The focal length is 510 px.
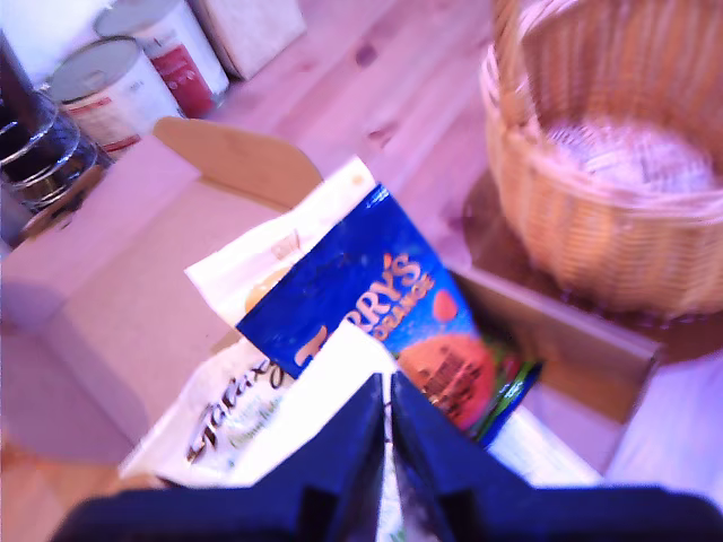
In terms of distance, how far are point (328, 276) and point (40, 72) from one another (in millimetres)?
463

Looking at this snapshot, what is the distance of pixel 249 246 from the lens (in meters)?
0.291

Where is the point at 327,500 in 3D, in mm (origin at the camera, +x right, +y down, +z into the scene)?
(-5, 29, 67)

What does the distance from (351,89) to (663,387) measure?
42.1cm

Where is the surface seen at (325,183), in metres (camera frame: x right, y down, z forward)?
(-0.026, -0.057, 0.311)

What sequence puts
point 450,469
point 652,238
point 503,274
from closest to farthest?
point 450,469, point 652,238, point 503,274

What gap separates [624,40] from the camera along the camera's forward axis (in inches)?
14.76

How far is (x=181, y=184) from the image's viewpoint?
0.466 meters

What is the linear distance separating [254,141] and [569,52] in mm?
240

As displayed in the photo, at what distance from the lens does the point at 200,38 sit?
56.8cm

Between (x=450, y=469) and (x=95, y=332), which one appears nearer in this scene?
(x=450, y=469)

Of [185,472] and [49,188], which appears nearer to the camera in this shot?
[185,472]

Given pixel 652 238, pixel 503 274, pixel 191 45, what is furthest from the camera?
pixel 191 45

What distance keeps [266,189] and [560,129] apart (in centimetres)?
24.5

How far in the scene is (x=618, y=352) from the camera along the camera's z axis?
0.264 meters

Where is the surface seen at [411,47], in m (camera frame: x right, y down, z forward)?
(0.048, -0.257, 0.575)

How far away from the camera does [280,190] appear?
39.4 cm

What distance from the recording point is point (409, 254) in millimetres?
286

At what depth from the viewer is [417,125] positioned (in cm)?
49.9

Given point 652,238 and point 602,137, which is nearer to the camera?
point 652,238

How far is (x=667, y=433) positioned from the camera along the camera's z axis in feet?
0.952

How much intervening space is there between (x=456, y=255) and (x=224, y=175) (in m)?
0.209

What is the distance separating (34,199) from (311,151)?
0.854ft
